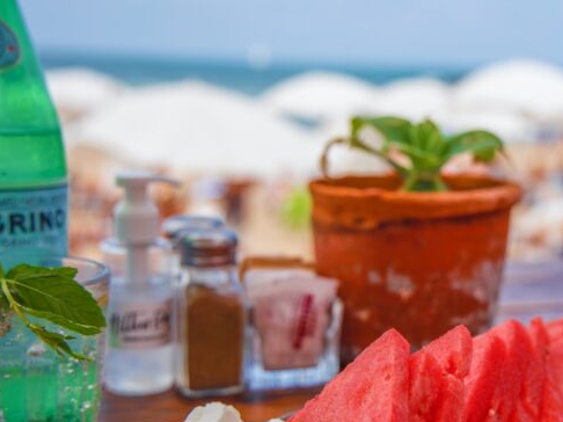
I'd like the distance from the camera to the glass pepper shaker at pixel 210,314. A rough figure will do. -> Roughly 0.74 m.
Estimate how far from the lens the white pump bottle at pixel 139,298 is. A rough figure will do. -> Around 0.75 m.
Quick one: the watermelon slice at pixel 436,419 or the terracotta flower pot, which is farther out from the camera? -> The terracotta flower pot is deeper.
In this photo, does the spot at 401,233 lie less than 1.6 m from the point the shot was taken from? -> Yes.
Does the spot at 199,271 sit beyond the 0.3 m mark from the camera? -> Yes.
